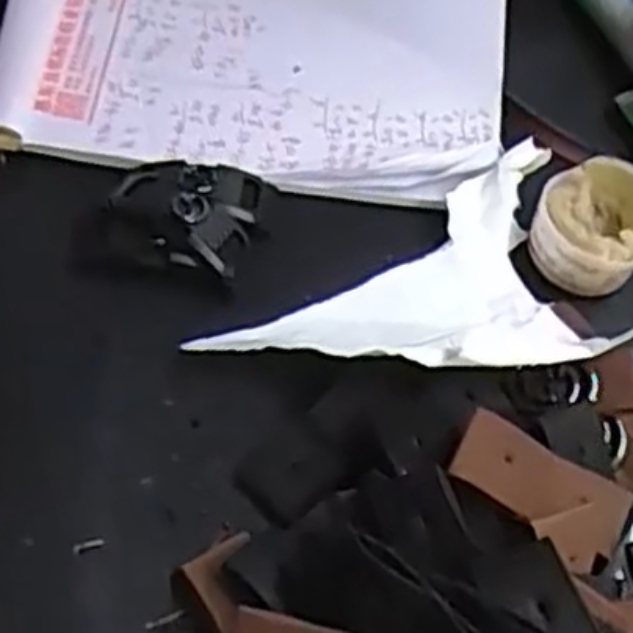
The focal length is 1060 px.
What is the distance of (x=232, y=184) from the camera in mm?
432

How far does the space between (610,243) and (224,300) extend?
15.0 centimetres

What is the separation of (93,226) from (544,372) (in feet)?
0.593

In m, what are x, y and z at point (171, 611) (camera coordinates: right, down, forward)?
(-0.048, 0.098, 0.347)

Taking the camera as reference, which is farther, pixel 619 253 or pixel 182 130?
pixel 182 130

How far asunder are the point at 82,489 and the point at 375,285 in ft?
0.456

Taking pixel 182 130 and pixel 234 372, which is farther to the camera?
pixel 182 130

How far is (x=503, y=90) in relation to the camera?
0.462m

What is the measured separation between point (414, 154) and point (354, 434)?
0.445 feet

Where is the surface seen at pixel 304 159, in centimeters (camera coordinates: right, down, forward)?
(-0.5, -6.6, 44.8)

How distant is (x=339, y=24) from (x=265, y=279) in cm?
13.5

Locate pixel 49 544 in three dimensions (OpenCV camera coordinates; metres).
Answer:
(-0.090, 0.077, 0.357)

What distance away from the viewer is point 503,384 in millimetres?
383

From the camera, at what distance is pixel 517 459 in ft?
1.127

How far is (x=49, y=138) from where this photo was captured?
1.472 feet

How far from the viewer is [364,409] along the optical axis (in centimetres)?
37.5

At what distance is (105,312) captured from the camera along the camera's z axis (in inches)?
16.02

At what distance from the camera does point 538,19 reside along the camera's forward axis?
1.580 feet

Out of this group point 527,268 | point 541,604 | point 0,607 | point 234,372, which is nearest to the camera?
point 541,604

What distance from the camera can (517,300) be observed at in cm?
42.6

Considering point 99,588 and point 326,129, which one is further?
point 326,129

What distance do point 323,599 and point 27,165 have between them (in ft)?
0.760

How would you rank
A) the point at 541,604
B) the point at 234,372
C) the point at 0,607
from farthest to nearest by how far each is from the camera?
the point at 234,372 → the point at 0,607 → the point at 541,604
